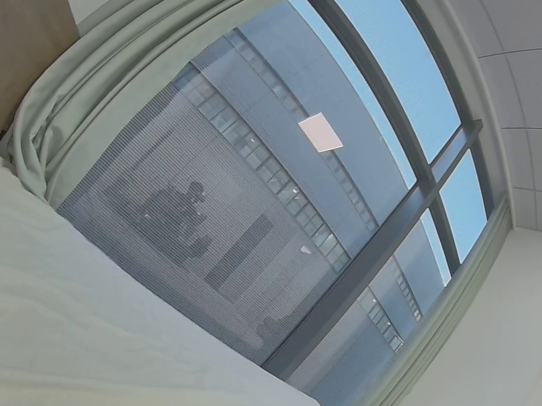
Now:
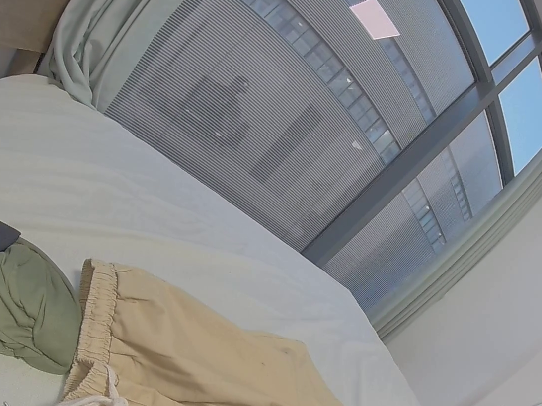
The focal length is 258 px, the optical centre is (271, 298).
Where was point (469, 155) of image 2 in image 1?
[413, 254]
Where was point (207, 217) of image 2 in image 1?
[159, 341]
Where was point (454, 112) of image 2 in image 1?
[400, 214]
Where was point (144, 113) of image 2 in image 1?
[98, 215]
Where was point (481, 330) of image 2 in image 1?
out of view
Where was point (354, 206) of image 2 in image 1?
[313, 315]
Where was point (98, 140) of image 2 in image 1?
[38, 240]
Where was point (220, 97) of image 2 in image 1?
[178, 204]
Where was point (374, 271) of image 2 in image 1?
[337, 378]
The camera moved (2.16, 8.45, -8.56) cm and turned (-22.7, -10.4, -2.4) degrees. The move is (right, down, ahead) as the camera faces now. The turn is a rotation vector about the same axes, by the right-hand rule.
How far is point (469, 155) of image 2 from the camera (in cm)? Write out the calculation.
In image 1: (413, 254)
Lens distortion: too large to triangulate
Depth by eye: about 127.5 cm
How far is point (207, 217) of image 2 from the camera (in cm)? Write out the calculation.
In image 1: (159, 341)
Lens distortion: too large to triangulate
Depth by eye: about 72.7 cm
